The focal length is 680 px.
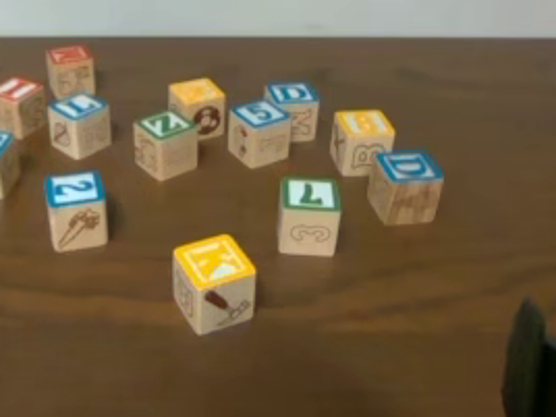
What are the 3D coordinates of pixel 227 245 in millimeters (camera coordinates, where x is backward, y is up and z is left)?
(-323, -17, 25)

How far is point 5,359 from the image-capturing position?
29.2 cm

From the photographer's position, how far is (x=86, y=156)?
0.425 m

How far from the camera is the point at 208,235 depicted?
376 mm

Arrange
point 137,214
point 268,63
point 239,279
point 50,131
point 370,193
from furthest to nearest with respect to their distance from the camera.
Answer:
point 268,63 > point 50,131 > point 370,193 > point 137,214 > point 239,279

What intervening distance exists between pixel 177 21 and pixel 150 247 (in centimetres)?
29.7

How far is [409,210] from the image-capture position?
394 mm

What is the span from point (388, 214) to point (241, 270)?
11.7cm

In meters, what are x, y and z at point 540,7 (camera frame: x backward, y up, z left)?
(-0.623, 0.178, -0.226)

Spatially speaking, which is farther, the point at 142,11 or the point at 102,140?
the point at 142,11

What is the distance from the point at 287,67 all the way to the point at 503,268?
0.258 meters

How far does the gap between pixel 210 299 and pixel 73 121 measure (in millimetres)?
167

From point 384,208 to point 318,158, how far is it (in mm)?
70

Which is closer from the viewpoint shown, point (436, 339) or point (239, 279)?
point (239, 279)

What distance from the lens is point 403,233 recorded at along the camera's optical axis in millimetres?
394

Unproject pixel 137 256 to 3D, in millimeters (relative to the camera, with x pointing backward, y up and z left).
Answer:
(-356, -25, 75)

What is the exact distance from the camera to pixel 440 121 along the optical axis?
1.641 feet

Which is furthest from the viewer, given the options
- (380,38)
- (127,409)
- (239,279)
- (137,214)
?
(380,38)

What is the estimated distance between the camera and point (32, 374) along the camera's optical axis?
288 mm

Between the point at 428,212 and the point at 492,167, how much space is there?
0.083 metres

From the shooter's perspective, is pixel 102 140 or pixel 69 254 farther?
pixel 102 140

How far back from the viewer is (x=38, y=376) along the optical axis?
287 millimetres

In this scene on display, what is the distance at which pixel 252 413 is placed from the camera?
28.6 centimetres
